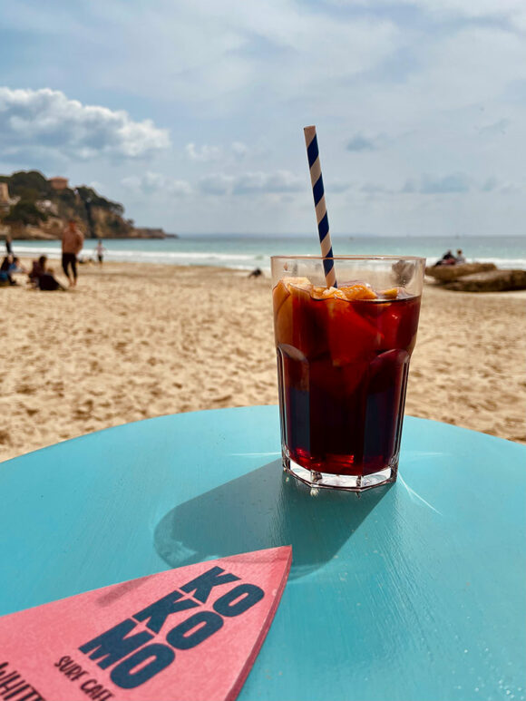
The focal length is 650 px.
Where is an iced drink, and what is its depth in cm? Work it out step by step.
Location: (345, 373)
Edge pixels: (336, 487), (354, 260)
Span in the image = sqrt((354 - 336)**2 + (487 - 260)**2) = 228 px
Real span ~ 13.8 cm
Distance = focal length * real span / span in the image = 650 * 13.8 / 228 = 39.3 cm
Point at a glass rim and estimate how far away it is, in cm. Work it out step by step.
Location: (346, 257)
Edge pixels: (270, 257), (424, 258)
Span in the image = sqrt((424 - 270)**2 + (258 - 257)**2) = 154 px
Real span ~ 8.8 cm
Distance = focal length * real span / span in the image = 650 * 8.8 / 154 = 37.1 cm
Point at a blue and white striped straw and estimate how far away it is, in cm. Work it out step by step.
Location: (319, 206)
Edge pixels: (308, 128), (332, 286)
Span in the image = sqrt((332 - 308)**2 + (286 - 128)**2) = 160 px
Real span ~ 9.3 cm
Distance = focal length * real span / span in the image = 650 * 9.3 / 160 = 37.8 cm
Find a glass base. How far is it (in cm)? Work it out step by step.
Location: (339, 479)
Edge pixels: (284, 470), (395, 481)
Span in the image = sqrt((395 - 284)**2 + (481 - 470)**2) = 112 px
Real span ~ 6.6 cm
Distance = focal length * real span / span in the image = 650 * 6.6 / 112 = 38.3 cm
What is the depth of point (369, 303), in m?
0.37
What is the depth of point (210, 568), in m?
0.31
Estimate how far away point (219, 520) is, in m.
0.35
